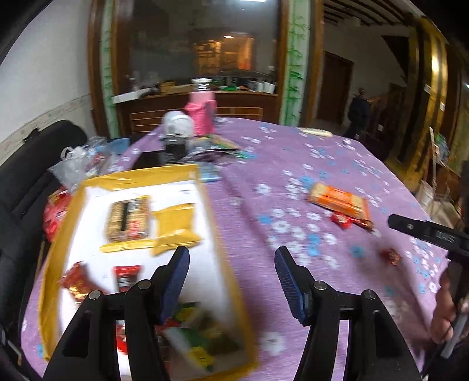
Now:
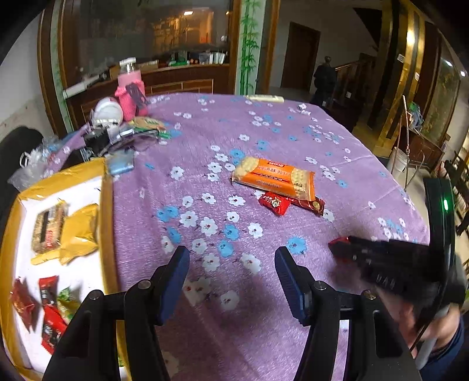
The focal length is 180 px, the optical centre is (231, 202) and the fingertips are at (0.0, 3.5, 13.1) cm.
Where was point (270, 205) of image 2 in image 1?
[338, 221]
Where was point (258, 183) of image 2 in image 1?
[329, 204]
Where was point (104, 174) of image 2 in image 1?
[196, 179]
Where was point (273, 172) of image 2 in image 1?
[339, 197]
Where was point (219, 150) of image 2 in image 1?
[291, 175]
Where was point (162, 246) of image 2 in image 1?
[267, 245]
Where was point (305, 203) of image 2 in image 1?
[361, 222]
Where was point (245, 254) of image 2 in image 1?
[326, 255]
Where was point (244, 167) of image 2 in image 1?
[317, 191]
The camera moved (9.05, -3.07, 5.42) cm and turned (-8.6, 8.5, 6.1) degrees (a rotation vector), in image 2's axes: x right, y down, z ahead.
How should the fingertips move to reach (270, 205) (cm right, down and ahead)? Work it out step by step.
Match in image 1: (338, 221)
Lens distortion: too large to triangulate
Estimated depth ≈ 23.7 cm
Right of the camera = (x - centre x) * depth / focal length = (270 - 231) * 23.7 / 180 = 5.1 cm
Down from the camera = (y - centre y) * depth / focal length = (205 - 202) * 23.7 / 180 = 0.4 cm
Offset = (right, down, depth) - fingertips = (5.1, 0.4, 23.7) - (0.0, 3.5, 13.1) = (5.1, -3.1, 10.6) cm
If I closed now, would that point be between the fingertips? no
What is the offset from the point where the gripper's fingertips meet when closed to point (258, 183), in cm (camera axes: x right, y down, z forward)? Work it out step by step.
Match in image 1: (329, 204)
Lens distortion: too large to triangulate
Estimated depth ≈ 25.3 cm
Right of the camera = (x - centre x) * depth / focal length = (258 - 231) * 25.3 / 180 = 3.8 cm
Down from the camera = (y - centre y) * depth / focal length = (183 - 202) * 25.3 / 180 = -2.7 cm
Offset = (right, down, depth) - fingertips = (3.8, -2.7, 25.3) - (0.0, 3.5, 13.1) = (3.8, -6.2, 12.2) cm
If I closed now, would that point be between the fingertips? no
